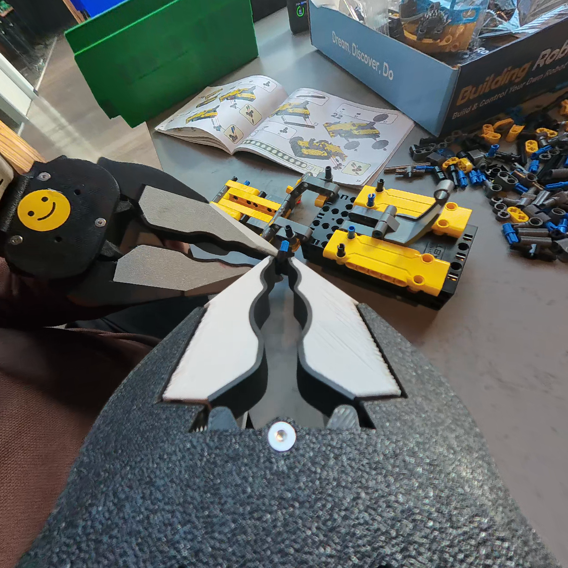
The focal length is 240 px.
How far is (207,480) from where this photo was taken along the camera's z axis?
1.78 inches

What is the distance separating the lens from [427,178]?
215mm

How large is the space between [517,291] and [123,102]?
1.803 ft

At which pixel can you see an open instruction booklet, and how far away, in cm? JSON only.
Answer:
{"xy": [292, 129], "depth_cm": 28.0}

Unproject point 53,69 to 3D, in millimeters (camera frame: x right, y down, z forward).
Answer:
(-3900, -3630, 4025)

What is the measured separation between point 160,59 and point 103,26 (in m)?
0.205

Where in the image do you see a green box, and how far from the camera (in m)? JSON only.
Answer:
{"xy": [163, 55], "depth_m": 0.363}

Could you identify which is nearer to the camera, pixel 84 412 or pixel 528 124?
pixel 84 412

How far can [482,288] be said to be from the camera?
0.526 ft

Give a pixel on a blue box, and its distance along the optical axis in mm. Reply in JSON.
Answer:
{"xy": [399, 70], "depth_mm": 240}

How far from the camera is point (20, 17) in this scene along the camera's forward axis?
4.016 m

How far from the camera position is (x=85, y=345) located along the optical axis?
0.210 metres

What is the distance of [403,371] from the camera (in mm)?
70

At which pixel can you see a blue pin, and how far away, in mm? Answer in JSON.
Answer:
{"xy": [283, 249], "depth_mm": 149}

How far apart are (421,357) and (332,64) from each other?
451 mm

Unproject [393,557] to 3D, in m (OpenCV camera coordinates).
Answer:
(0.017, 0.043, 0.037)

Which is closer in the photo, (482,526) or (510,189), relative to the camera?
(482,526)

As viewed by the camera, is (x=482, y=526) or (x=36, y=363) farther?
(x=36, y=363)

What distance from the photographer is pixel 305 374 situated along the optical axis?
71mm

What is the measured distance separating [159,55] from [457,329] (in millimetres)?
523

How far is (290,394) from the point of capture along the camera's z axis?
0.514 ft
